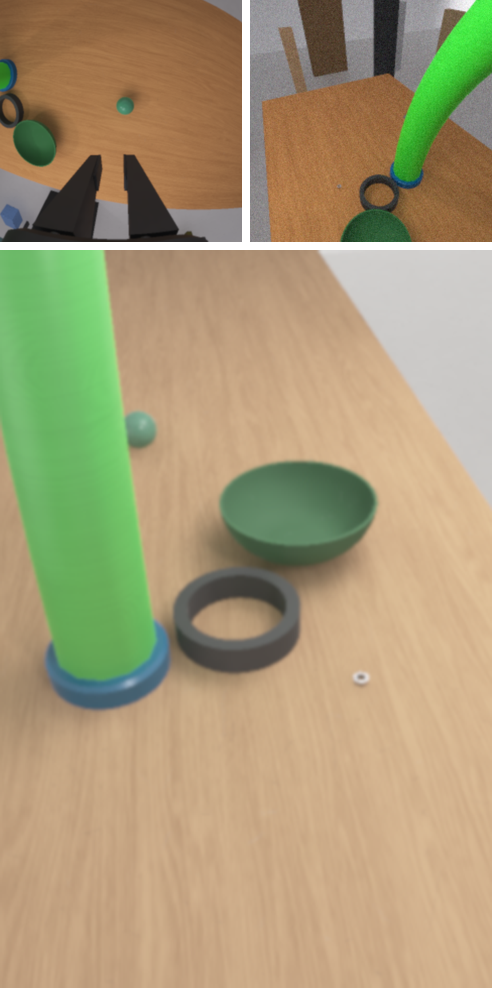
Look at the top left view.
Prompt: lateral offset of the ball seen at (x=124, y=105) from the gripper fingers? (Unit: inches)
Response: 0.6 inches right

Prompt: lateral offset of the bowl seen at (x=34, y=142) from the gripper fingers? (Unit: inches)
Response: 9.6 inches left

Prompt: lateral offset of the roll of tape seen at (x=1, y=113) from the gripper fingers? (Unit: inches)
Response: 13.7 inches left

